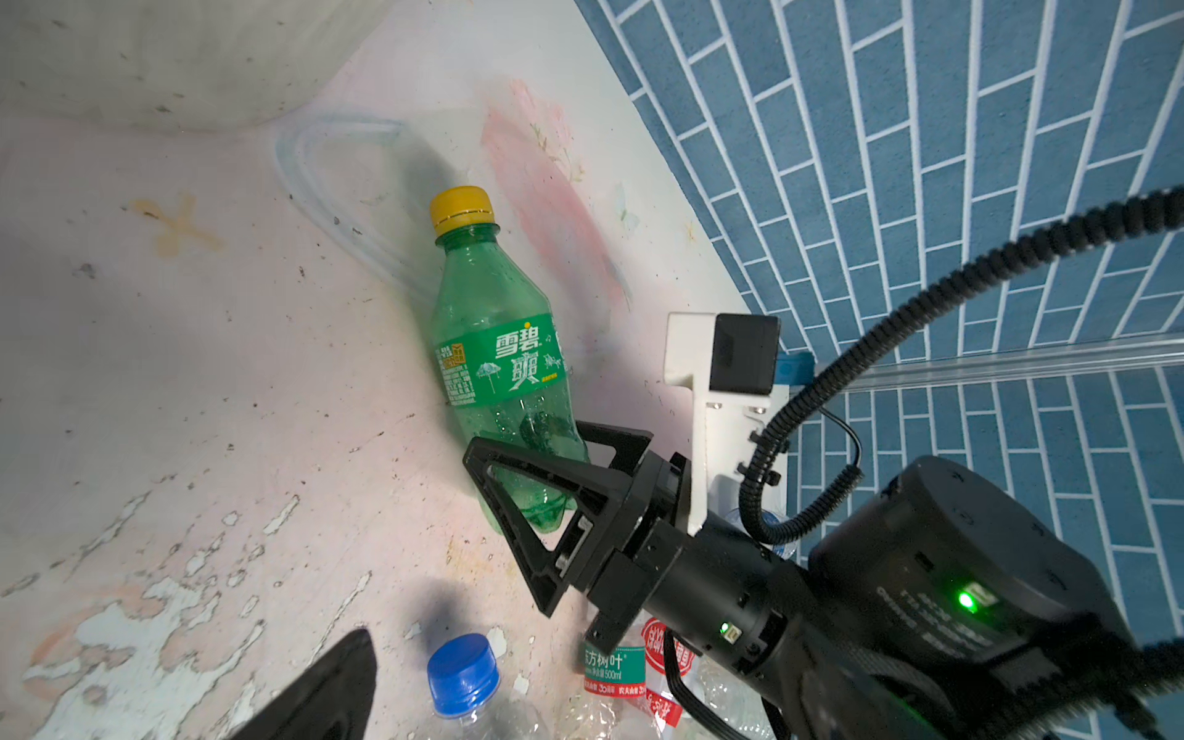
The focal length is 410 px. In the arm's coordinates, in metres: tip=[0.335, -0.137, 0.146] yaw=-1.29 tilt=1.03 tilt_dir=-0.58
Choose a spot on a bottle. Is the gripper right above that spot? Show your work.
Bottle: at (499, 356)
Where the gripper would land: (322, 562)
Error right in the picture: about 0.047 m
Error up in the picture: about 0.084 m
Picture right, in the arm's axes = (cos(yaw), sin(yaw)) = (cos(-1.29), sin(-1.29)) = (0.277, -0.961)
Picture up, in the arm's axes = (-sin(yaw), cos(yaw)) = (0.961, 0.277)
Move = error right * picture right + error up * picture up = 0.047 * (0.277, -0.961) + 0.084 * (0.961, 0.277) = (0.094, -0.022) m
Goal = tip + move = (0.335, -0.137) + (0.094, -0.022) = (0.429, -0.159) m
Length of the move = sqrt(0.094^2 + (-0.022)^2) = 0.097 m
Lined up (within 0.02 m)? 0.097 >= 0.02, so no
